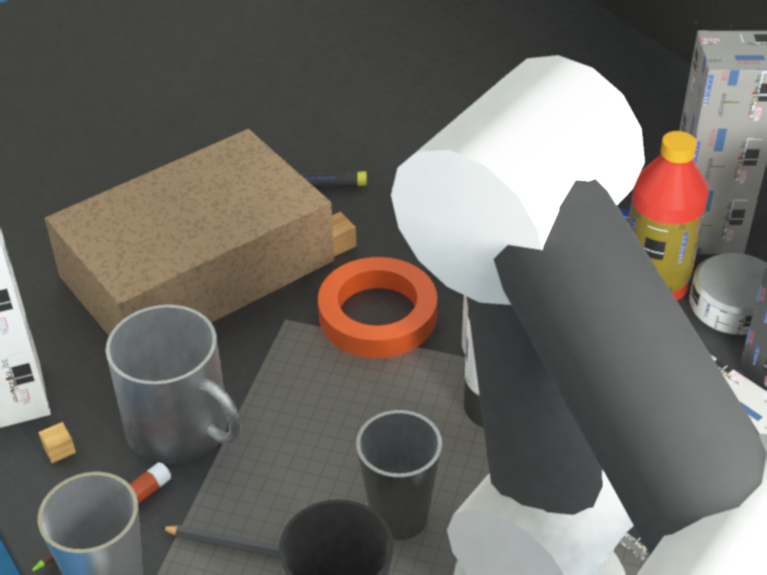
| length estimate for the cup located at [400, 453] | 109mm |
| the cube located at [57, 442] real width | 24mm |
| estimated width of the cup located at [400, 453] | 56mm |
